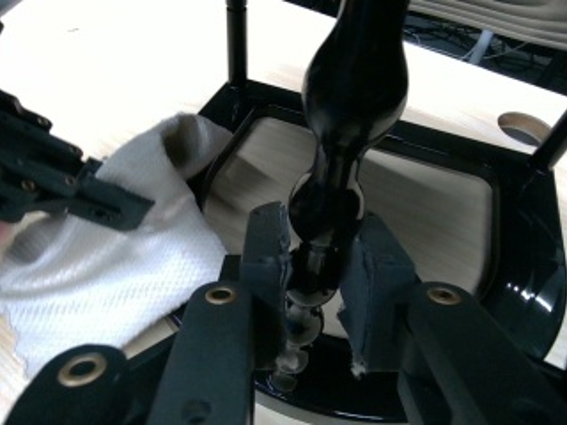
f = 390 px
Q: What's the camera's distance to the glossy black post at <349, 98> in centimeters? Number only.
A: 7.2
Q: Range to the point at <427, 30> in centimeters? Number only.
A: 184.4
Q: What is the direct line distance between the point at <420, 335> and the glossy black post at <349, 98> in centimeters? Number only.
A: 4.5
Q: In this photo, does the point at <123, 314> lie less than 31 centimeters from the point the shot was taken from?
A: yes
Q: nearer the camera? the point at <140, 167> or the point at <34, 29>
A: point at <140, 167>
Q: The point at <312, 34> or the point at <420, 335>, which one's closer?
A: point at <420, 335>
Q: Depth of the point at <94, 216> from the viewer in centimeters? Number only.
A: 19.3
